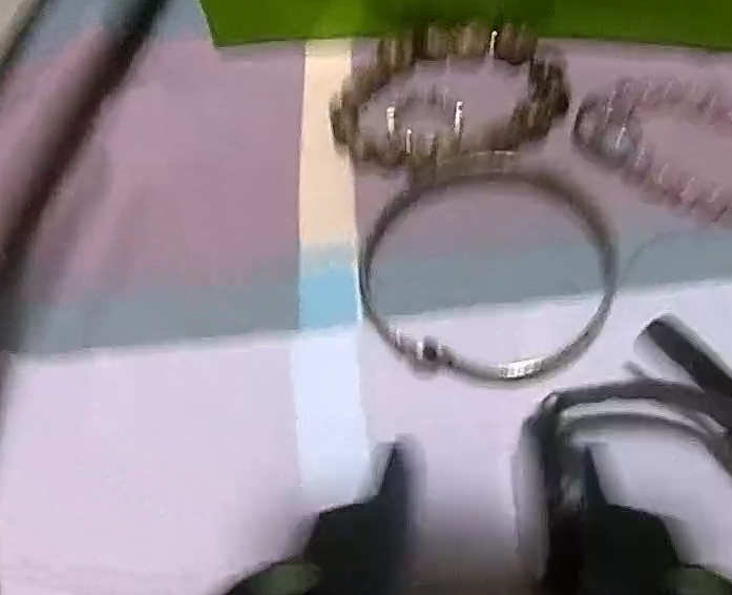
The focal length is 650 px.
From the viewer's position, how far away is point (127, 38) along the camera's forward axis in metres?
0.207

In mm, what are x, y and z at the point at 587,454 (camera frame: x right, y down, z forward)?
(40, 29, 111)

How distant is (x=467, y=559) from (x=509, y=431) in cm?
2.8

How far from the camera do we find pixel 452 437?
13.1 centimetres

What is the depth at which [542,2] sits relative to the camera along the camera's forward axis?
17.5 cm

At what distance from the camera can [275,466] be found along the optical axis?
0.434 ft

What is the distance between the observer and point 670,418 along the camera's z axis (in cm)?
12.6

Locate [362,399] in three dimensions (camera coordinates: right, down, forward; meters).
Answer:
(-0.001, 0.022, 0.137)

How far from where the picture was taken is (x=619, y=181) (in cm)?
15.8

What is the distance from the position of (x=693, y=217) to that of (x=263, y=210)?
0.112 meters

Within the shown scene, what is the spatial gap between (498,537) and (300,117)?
0.126m

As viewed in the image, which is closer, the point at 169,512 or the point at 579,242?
the point at 169,512

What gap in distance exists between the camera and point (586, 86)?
6.93 inches

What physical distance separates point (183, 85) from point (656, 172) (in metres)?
0.147

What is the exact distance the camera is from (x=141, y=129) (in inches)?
7.36

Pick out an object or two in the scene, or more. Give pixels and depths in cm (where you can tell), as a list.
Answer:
- charm [709, 156]: 15.9 cm
- brown bead bracelet [452, 93]
- silver bangle [488, 282]
- black watch [698, 439]: 12.2 cm

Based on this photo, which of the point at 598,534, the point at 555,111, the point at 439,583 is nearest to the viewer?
the point at 598,534

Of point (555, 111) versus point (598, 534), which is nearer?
point (598, 534)
